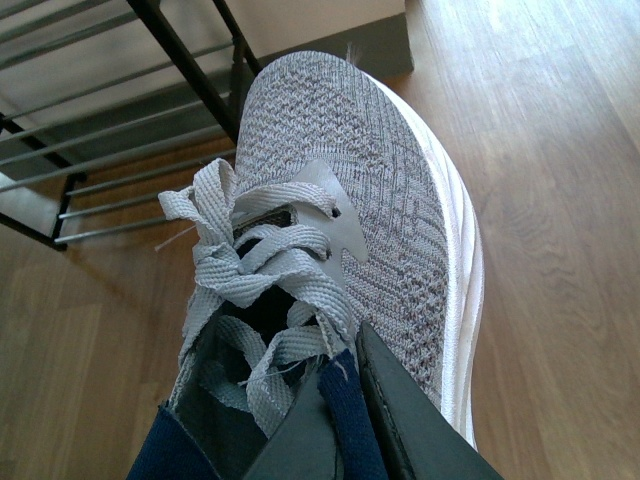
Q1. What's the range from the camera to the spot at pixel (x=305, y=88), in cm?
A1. Roughly 16.5 cm from the viewpoint.

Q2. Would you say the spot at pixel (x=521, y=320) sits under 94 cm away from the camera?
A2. Yes

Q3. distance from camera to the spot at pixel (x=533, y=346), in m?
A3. Looks like 0.497 m.

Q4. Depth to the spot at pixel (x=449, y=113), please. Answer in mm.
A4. Depth: 682 mm.

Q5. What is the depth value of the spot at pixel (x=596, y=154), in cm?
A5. Looks like 58.2 cm.

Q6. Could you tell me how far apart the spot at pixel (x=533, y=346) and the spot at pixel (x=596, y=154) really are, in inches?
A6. It's about 12.1 in.

